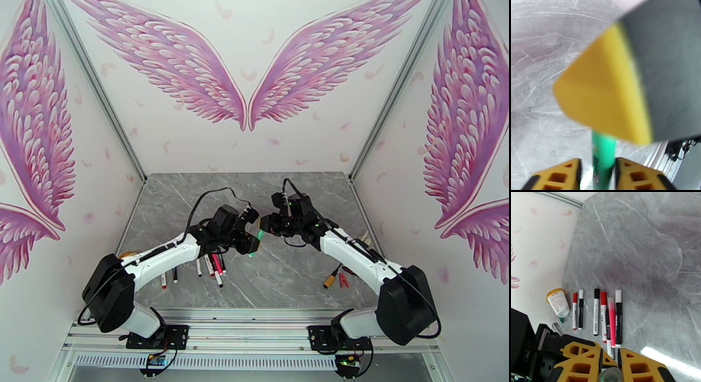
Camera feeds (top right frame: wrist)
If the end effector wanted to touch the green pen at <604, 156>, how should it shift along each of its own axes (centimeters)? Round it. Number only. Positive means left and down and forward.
0, -2, -1
